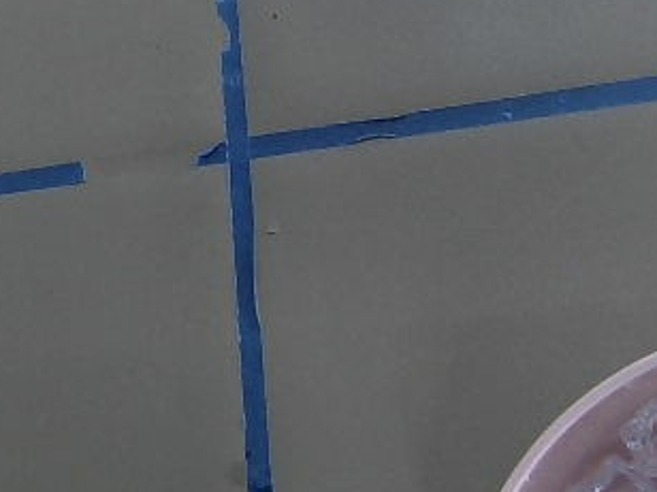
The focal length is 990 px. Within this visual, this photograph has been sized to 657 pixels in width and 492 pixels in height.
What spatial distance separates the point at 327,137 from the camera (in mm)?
415

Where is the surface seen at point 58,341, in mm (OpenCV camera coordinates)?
(-117, 42, 428)

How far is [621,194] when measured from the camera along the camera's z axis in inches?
15.32

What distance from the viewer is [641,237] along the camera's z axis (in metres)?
0.386

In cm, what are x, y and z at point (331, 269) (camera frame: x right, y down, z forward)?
(0.1, 0.9, 40.8)

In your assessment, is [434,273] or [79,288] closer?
[434,273]

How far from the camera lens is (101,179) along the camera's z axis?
434 mm

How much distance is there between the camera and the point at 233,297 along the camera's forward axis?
415 millimetres

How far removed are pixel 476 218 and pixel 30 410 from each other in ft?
0.676

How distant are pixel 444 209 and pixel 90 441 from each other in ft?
0.580

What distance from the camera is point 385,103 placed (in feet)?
1.353

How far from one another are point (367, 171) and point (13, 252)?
16.3cm

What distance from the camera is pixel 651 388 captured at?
30.6 cm

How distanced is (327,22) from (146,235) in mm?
122

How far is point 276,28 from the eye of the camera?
1.399 ft

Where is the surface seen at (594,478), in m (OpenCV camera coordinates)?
(0.087, 0.076, 0.337)

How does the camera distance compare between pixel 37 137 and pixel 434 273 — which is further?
pixel 37 137

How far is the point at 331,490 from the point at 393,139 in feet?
0.468

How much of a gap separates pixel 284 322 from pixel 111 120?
0.121 meters

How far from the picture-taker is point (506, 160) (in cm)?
39.9

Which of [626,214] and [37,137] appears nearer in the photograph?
[626,214]
